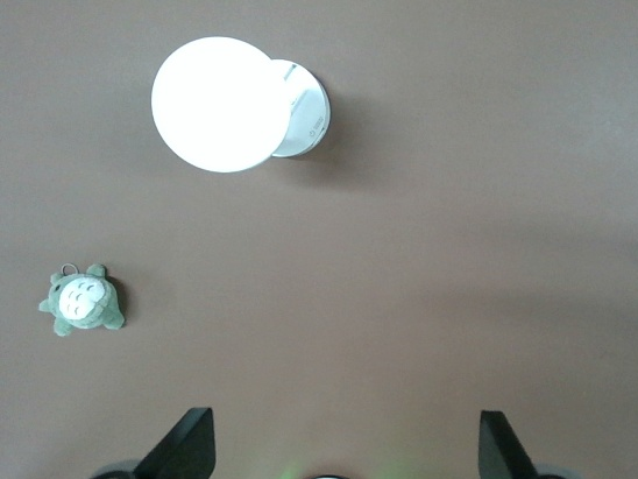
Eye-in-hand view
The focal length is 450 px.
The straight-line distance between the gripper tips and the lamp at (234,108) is 0.317 m.
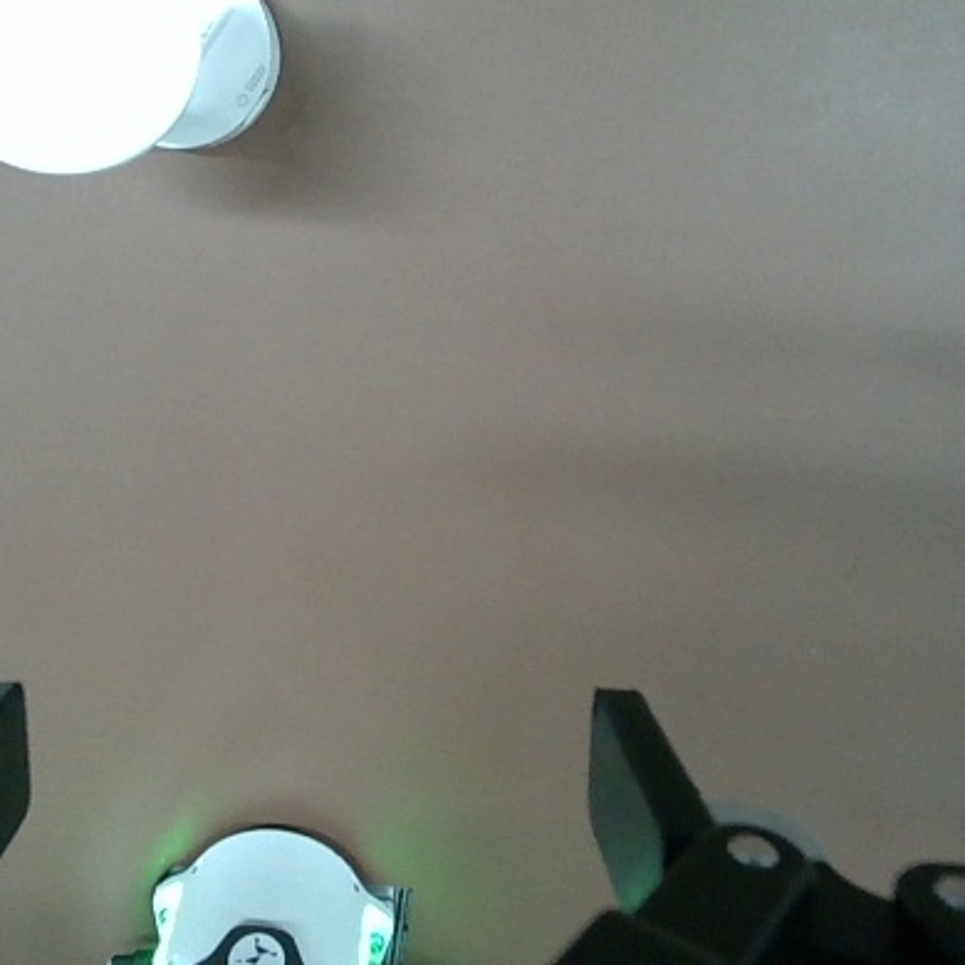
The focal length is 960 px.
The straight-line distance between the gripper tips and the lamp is 0.324 m.
